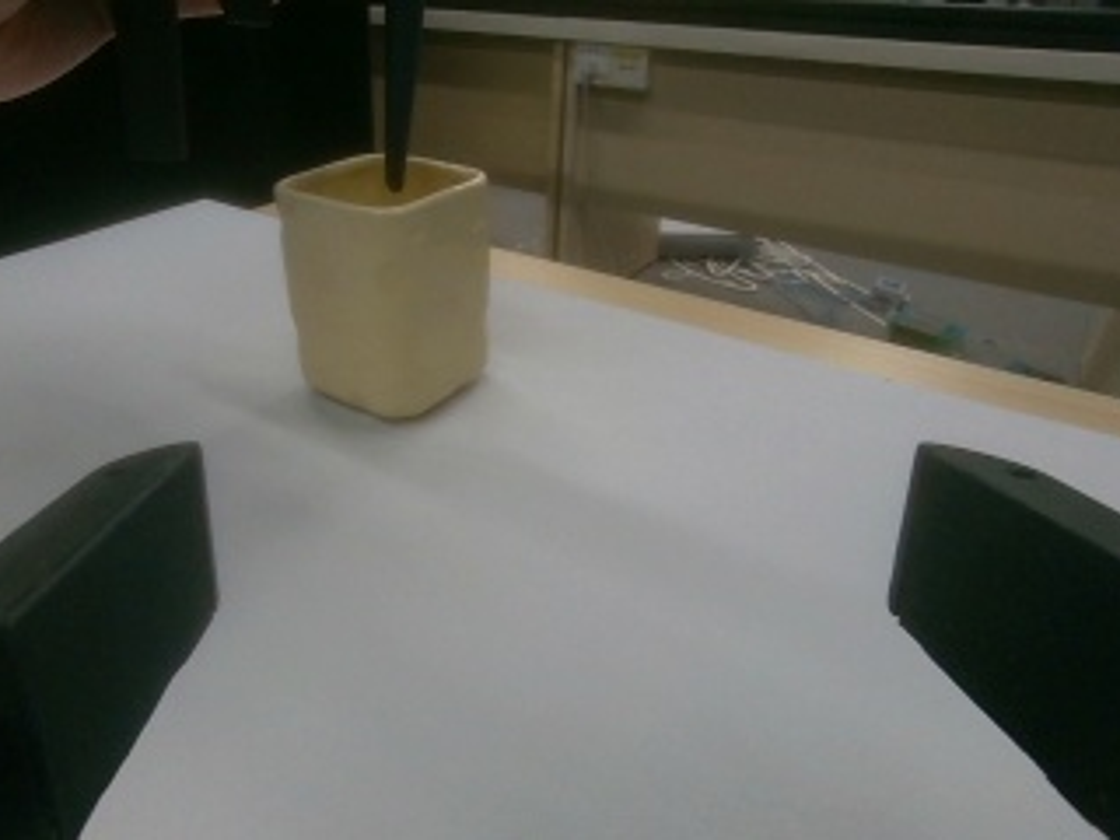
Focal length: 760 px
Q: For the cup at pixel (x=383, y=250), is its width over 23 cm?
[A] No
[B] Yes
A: A
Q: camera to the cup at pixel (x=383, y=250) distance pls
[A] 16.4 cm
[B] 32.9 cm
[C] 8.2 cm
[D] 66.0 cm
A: B
